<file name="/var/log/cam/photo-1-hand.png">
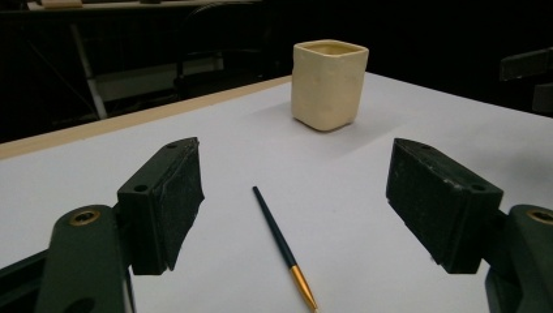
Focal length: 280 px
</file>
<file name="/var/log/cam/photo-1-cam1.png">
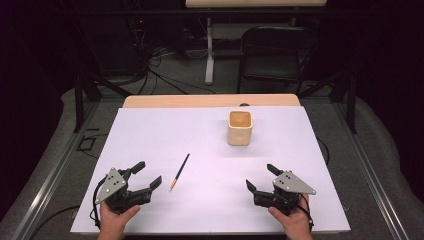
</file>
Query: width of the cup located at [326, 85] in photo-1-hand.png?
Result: 0.101 m.
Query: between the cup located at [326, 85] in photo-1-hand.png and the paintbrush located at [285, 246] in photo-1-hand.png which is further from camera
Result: The cup.
